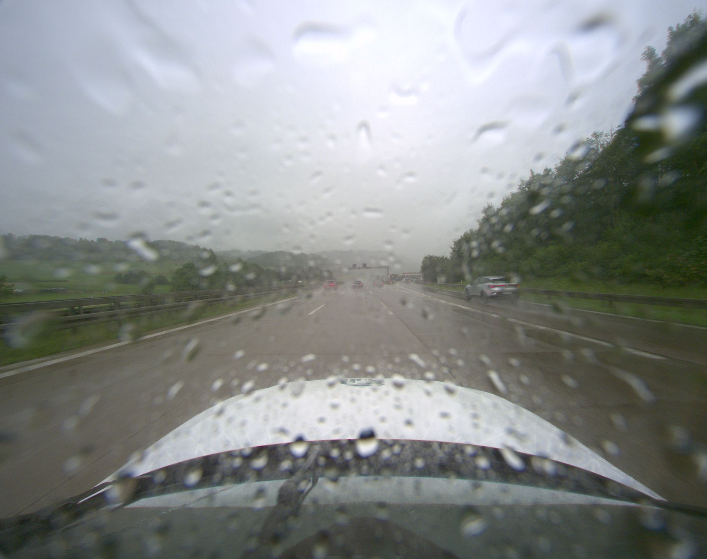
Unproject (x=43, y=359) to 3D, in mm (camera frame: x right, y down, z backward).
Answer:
(-6940, 1776, -5833)

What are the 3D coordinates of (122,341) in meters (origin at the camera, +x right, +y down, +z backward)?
(-6.79, 1.80, -7.62)

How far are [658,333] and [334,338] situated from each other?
27.2 feet

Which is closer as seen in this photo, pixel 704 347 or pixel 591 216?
pixel 704 347

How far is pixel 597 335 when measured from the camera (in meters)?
6.81

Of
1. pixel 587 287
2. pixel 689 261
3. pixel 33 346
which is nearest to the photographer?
pixel 33 346

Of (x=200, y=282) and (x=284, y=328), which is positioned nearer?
(x=284, y=328)

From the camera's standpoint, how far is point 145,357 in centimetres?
568

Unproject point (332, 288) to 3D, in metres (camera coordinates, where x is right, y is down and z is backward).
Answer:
(-3.52, 1.44, -36.38)

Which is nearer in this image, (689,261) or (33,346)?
(33,346)

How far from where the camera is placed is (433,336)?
726 centimetres

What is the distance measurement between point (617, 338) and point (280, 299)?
21.3m

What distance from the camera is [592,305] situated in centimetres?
1225

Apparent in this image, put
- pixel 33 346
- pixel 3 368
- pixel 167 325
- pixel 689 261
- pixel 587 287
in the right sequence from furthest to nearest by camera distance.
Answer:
pixel 587 287 → pixel 689 261 → pixel 167 325 → pixel 33 346 → pixel 3 368

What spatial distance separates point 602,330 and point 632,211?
2182 centimetres

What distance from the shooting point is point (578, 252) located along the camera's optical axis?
871 inches

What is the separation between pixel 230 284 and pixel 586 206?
79626 mm

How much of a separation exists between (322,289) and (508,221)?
90.7 feet

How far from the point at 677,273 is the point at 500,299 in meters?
8.37

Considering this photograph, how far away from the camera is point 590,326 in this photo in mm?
8011

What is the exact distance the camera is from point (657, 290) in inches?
536

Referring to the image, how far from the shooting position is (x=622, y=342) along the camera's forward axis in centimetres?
598

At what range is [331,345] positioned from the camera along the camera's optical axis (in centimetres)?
622
